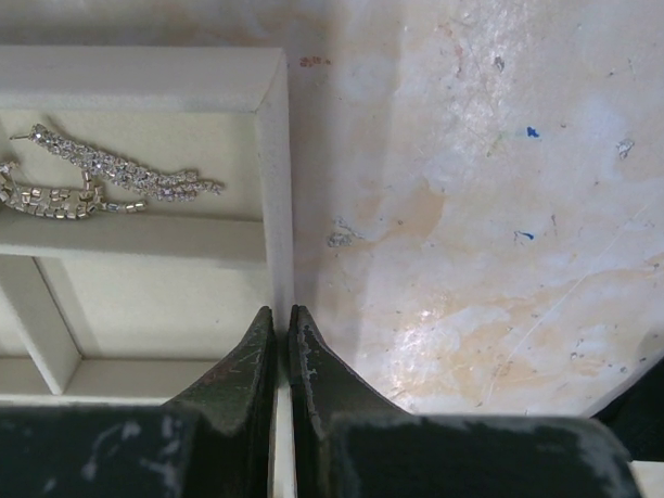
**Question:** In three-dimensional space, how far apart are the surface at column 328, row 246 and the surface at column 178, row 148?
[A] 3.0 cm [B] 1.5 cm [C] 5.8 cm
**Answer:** [C]

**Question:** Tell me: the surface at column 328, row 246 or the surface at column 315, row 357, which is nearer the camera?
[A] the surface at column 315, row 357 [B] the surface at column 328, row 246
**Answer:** [A]

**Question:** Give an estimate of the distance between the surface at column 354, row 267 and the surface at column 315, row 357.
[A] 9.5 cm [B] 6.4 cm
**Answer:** [B]

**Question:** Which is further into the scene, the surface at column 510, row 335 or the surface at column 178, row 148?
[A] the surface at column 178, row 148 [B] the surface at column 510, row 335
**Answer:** [B]

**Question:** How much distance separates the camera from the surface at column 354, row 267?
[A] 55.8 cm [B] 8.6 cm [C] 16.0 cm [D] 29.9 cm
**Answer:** [C]

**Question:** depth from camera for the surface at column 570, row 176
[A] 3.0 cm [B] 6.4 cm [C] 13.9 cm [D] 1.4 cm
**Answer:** [C]

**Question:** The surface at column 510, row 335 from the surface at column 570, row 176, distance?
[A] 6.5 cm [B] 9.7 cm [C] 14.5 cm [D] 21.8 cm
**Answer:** [A]

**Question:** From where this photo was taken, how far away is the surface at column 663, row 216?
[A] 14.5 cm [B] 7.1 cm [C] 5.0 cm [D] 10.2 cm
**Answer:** [A]

